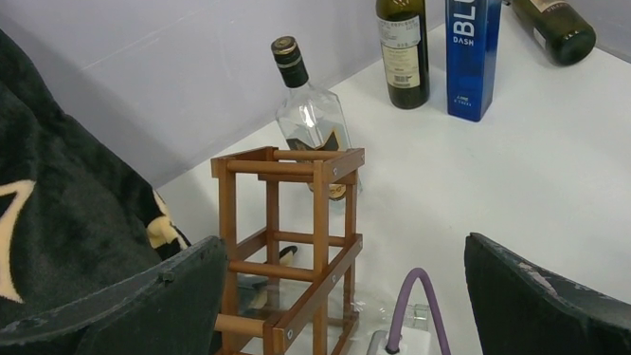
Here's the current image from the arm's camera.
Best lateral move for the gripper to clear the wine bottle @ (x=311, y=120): right.
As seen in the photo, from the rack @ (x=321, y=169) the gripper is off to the right.
